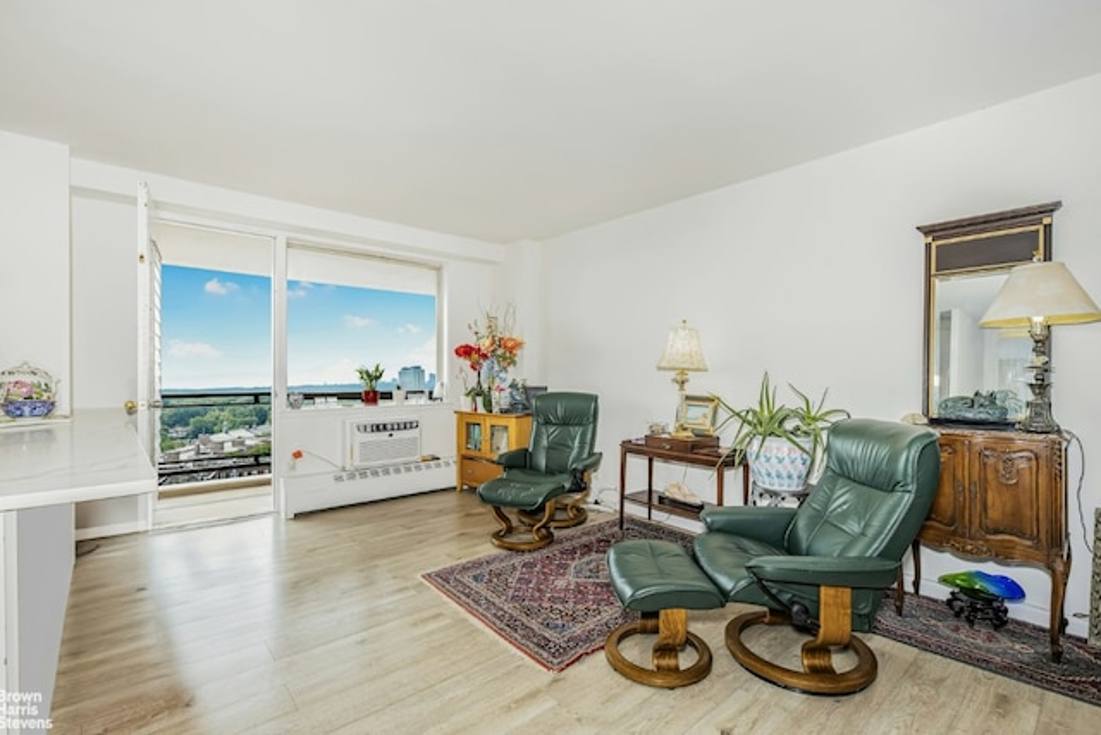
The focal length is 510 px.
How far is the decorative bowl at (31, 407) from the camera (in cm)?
272.9
